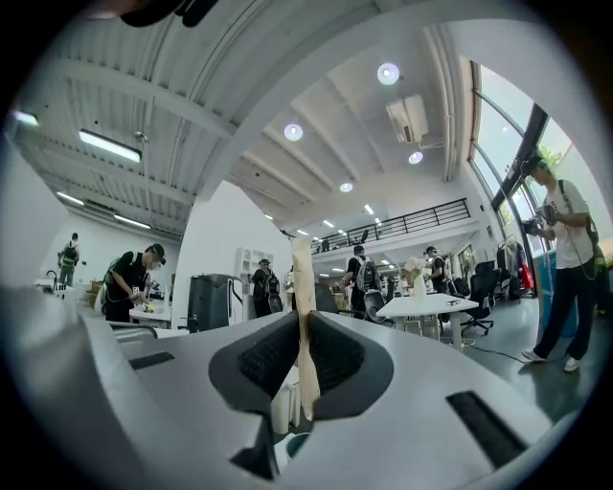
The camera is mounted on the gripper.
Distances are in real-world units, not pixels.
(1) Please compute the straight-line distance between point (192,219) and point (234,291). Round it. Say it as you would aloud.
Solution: Five feet
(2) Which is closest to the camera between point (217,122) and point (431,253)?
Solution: Point (217,122)
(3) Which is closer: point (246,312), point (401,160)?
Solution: Point (246,312)
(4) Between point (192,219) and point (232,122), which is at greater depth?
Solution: Point (192,219)
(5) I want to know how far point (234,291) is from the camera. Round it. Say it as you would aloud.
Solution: Six feet
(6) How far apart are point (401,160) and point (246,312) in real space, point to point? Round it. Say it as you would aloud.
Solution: Twenty-four feet
